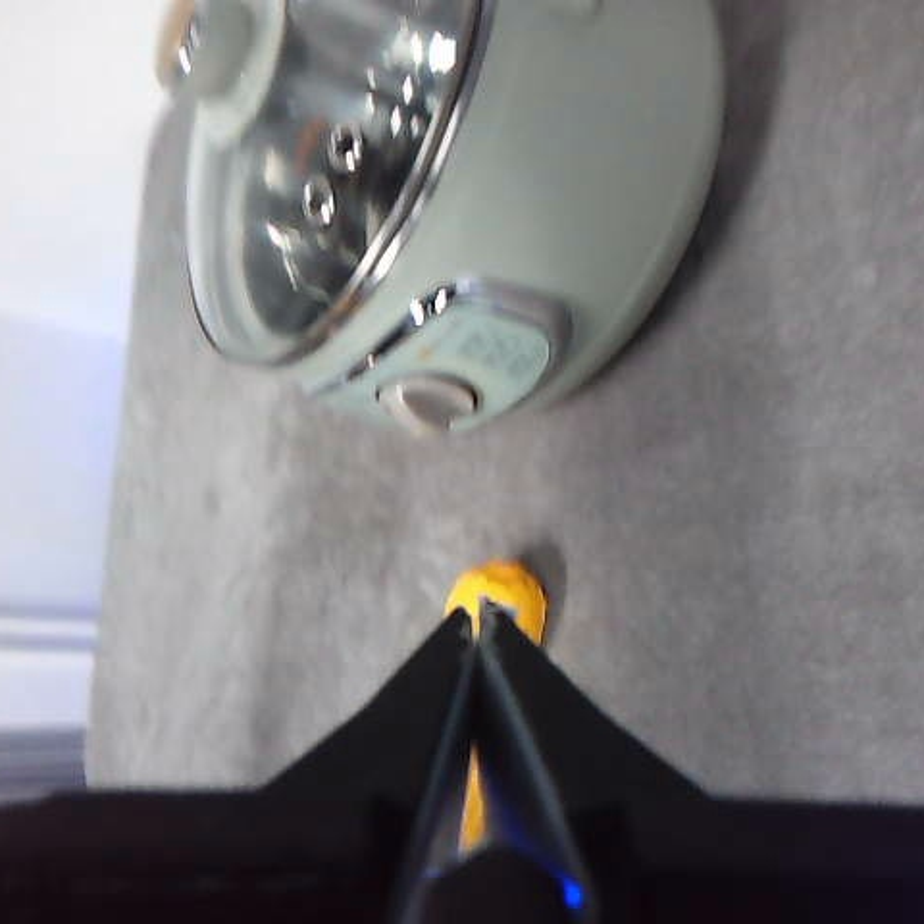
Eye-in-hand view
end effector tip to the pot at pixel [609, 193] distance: 21.9 centimetres.
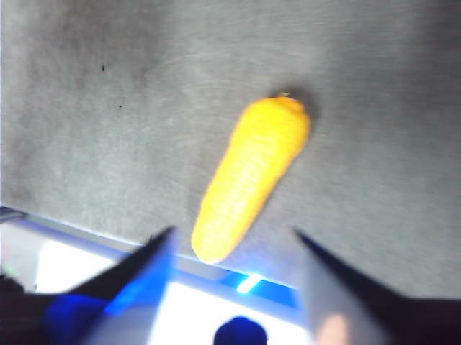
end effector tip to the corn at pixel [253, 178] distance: 8.8 centimetres.
